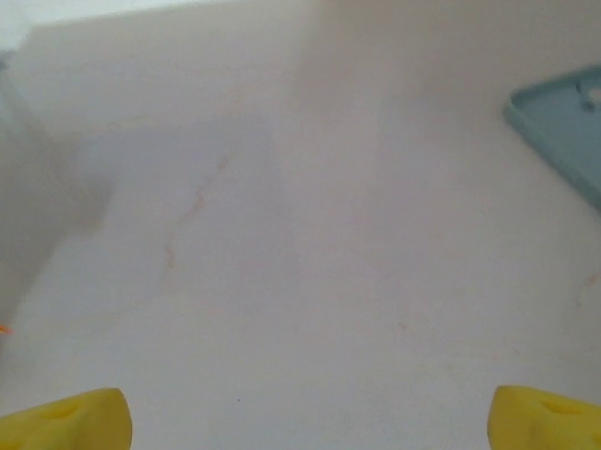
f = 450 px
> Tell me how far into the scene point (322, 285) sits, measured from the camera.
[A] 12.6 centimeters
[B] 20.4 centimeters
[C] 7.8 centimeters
B
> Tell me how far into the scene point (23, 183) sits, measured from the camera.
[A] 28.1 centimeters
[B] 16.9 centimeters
A
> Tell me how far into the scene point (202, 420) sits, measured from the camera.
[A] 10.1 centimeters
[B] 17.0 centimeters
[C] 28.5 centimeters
B
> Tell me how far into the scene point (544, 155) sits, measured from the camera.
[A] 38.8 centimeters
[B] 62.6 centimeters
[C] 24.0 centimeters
C
